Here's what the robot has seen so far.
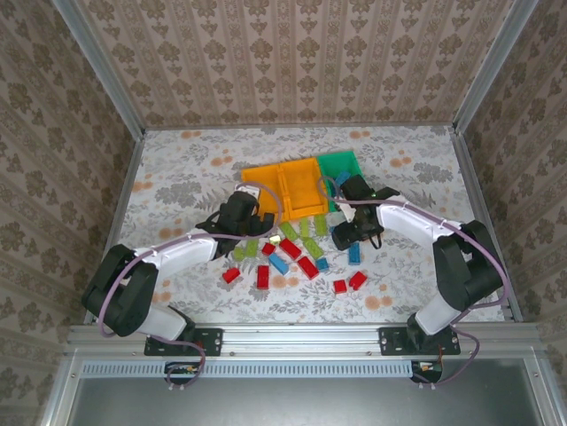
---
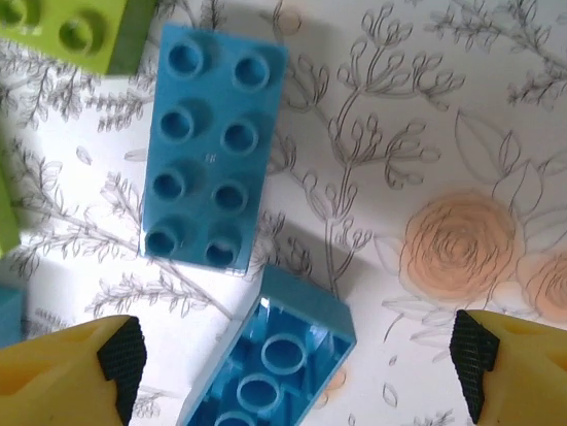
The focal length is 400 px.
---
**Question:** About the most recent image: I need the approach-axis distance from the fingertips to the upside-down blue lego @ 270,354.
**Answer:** Moving straight along its axis, the tool tip reaches the level of the upside-down blue lego @ 270,354 after 0.018 metres.

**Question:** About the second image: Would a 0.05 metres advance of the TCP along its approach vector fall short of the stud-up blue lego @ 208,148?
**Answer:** no

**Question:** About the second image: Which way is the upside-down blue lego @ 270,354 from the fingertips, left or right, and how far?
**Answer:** The left/right gap between the gripper fingers and the upside-down blue lego @ 270,354 measures 0.008 metres to the left.

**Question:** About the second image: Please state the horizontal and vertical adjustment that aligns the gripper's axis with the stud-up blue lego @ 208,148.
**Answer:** You point straight at the stud-up blue lego @ 208,148 after moving 0.023 metres to the left and 0.035 metres up.

